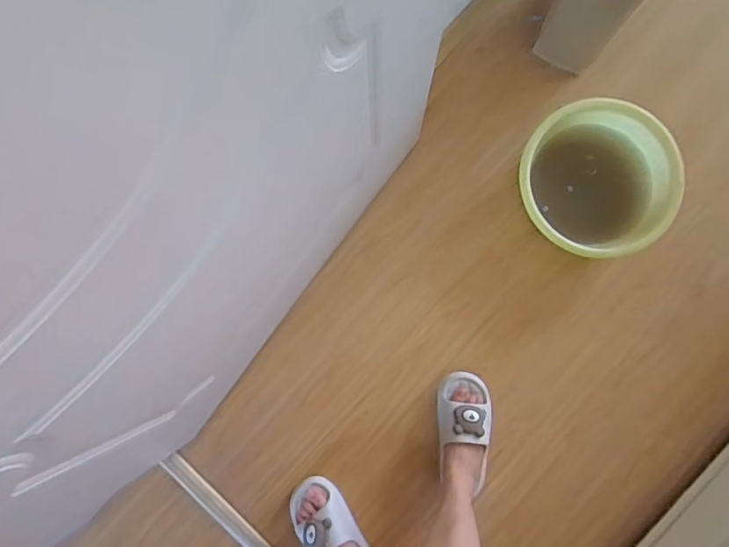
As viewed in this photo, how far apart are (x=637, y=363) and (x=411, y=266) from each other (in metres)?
0.542

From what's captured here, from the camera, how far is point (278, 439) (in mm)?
1146

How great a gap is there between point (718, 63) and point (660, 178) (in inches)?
15.89

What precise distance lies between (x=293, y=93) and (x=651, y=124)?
2.509ft

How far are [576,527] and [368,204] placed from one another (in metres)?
0.839

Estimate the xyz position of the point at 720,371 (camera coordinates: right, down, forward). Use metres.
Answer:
(0.751, 0.207, 1.081)

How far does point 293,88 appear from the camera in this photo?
2.305 feet

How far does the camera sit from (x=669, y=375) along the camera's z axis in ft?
3.644

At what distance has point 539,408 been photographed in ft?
3.744

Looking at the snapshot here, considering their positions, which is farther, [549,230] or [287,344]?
[287,344]

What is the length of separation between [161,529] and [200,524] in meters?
0.086

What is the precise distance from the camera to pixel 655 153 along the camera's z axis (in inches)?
41.46

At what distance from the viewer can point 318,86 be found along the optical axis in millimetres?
711

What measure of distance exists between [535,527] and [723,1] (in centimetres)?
126.4

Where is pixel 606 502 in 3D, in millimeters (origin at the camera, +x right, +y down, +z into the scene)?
(526, 496, 1112)

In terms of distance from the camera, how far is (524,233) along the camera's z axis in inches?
45.75

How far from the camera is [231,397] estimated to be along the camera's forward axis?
3.843 ft

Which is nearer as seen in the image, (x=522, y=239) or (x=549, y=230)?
(x=549, y=230)

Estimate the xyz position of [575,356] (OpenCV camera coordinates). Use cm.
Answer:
(47.2, 18.7, 114.9)

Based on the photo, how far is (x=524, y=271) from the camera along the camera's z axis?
1.156 meters
